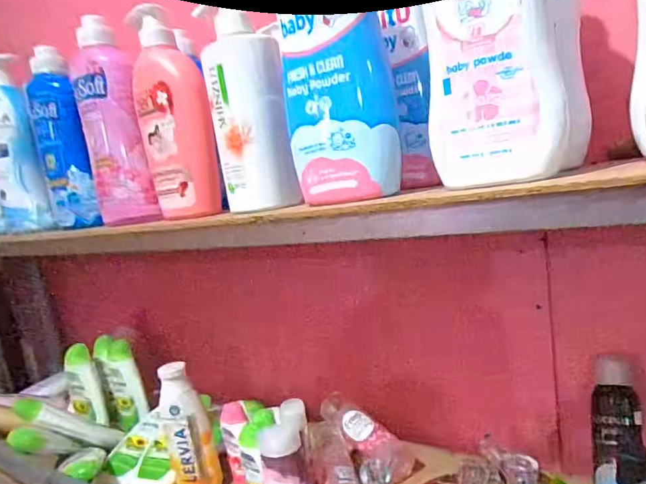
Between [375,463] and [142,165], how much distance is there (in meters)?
0.410

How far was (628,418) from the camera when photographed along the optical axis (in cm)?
43.9

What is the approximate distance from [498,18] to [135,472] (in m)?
0.663

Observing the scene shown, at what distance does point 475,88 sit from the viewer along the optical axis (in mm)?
311

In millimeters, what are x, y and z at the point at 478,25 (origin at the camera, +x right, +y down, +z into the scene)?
(98, -136, 301)

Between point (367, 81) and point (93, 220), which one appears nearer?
point (367, 81)

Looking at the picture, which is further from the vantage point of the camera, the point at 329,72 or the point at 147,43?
the point at 147,43

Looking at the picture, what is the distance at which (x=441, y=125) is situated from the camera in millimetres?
333

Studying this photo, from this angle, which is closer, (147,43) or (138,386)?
(147,43)

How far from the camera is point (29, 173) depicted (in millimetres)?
726

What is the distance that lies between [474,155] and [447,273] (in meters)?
0.293

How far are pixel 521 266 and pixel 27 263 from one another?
44.71 inches

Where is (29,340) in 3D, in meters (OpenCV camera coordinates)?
(-0.695, 0.236, 1.133)

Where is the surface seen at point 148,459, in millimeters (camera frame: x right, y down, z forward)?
(-238, 299, 637)

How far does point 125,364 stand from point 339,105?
62.5 cm

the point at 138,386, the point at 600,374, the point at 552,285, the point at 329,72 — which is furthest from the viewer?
the point at 138,386

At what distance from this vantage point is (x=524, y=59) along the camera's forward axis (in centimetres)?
29.6

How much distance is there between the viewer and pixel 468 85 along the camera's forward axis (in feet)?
1.029

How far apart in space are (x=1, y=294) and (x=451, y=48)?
114.5cm

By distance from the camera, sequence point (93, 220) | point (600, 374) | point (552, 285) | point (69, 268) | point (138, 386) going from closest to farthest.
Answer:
point (600, 374)
point (552, 285)
point (93, 220)
point (138, 386)
point (69, 268)

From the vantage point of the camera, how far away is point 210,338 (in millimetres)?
828

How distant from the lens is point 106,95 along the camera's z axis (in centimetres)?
55.0

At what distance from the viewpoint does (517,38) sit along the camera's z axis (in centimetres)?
29.5
